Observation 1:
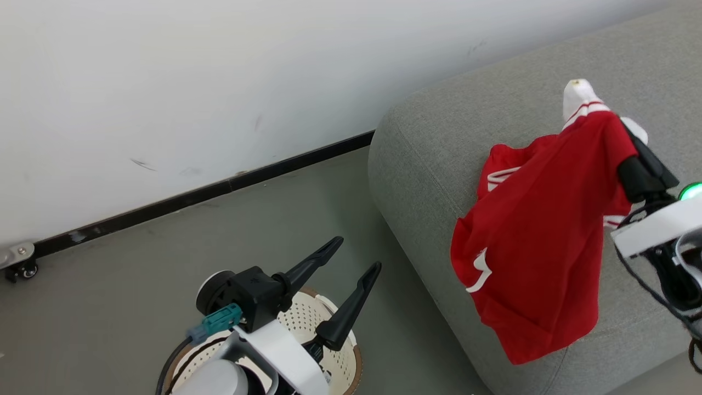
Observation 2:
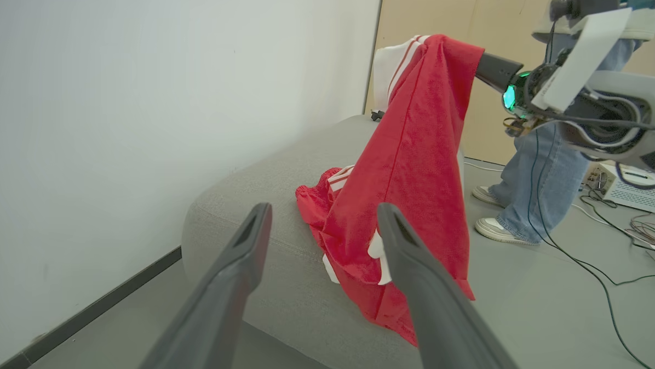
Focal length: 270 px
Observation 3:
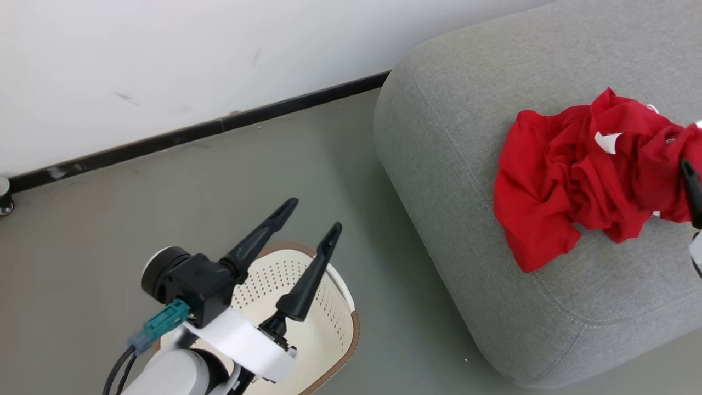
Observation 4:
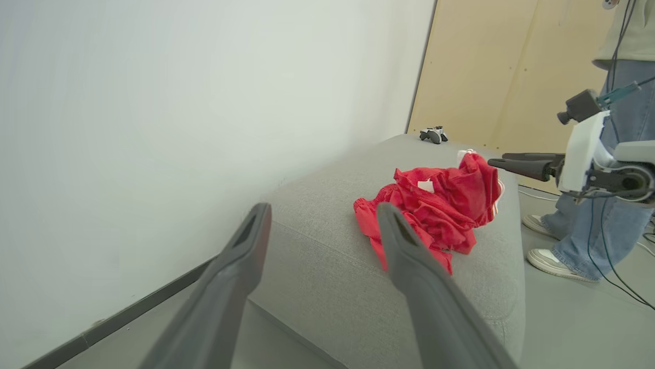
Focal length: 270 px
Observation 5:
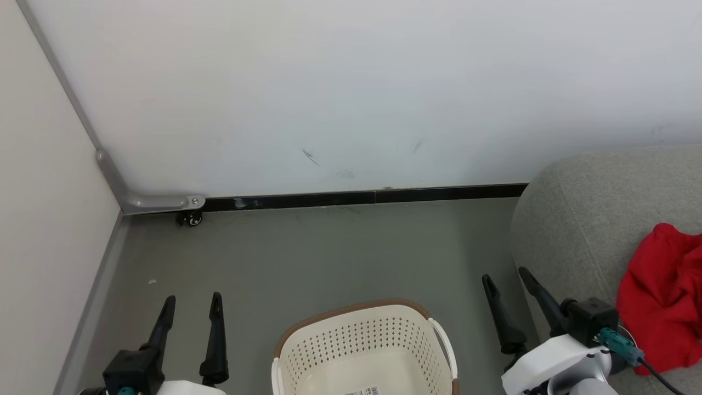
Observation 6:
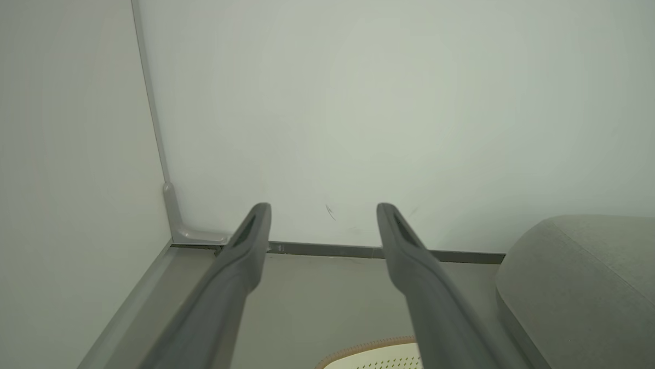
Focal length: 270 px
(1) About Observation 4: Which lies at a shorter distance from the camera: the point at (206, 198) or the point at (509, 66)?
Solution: The nearer to the camera, of the point at (206, 198) and the point at (509, 66), is the point at (206, 198).
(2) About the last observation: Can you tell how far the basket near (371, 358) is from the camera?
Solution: The basket near (371, 358) sits 19.6 inches from the camera.
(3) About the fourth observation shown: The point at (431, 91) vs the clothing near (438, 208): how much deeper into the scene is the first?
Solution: The depth of the point at (431, 91) minus the depth of the clothing near (438, 208) comes out to 63.7 inches.
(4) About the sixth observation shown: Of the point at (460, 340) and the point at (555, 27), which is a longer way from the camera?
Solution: Between the point at (555, 27) and the point at (460, 340), the one that lies farther from the camera is the point at (555, 27).
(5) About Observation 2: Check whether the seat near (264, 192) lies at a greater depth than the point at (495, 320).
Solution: No.
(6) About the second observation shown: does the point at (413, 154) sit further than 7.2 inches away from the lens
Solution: Yes.
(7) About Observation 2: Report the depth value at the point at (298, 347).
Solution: The point at (298, 347) appears at a camera distance of 20.5 inches.
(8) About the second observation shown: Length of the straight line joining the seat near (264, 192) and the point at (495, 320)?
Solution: Straight-line distance, the seat near (264, 192) to the point at (495, 320): 30.5 inches.
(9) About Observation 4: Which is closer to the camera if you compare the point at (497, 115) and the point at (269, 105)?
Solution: Of the point at (497, 115) and the point at (269, 105), nearest the camera position is the point at (269, 105).
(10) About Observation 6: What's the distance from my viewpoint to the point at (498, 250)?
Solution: The distance between the lens and the point at (498, 250) is 37.2 inches.
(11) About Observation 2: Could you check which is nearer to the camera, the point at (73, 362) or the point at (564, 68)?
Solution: Comparing the point at (73, 362) and the point at (564, 68), the smaller distance from the camera belongs to the point at (564, 68).
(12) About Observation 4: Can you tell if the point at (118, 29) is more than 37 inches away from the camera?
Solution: No.
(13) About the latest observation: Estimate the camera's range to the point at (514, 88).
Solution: The estimated depth of the point at (514, 88) from the camera is 27.6 inches.
